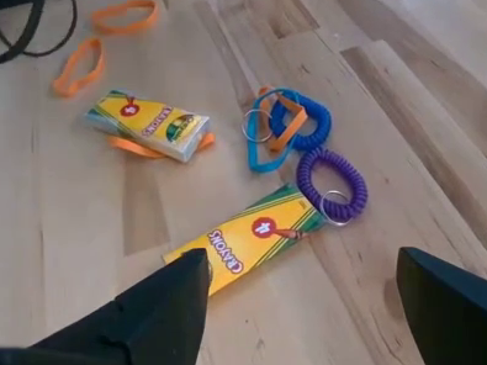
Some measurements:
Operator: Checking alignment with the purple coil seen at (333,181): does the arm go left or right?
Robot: right
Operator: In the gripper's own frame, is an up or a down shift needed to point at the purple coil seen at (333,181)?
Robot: down
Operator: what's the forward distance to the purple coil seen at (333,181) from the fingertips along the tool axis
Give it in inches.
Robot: 6.6 inches
